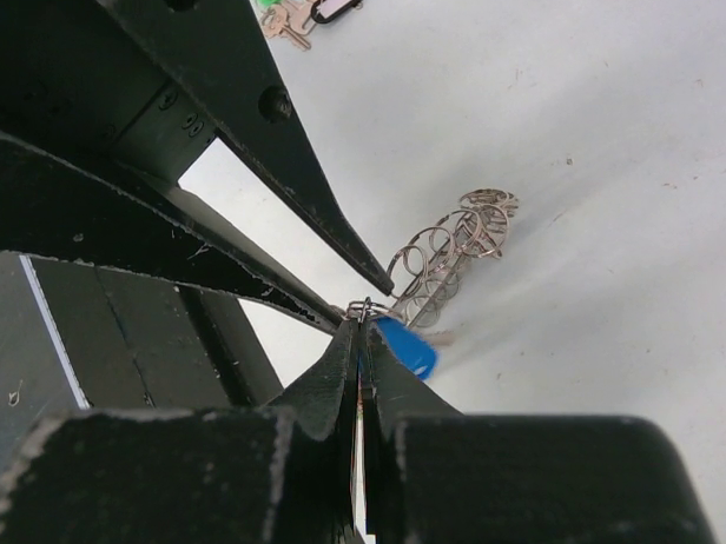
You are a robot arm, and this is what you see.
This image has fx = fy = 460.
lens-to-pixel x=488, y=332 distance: 29.9 cm.
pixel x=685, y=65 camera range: 28.5 cm.
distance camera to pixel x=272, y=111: 10.9 cm.
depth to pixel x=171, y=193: 12.7 cm.
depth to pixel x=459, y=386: 30.0 cm.
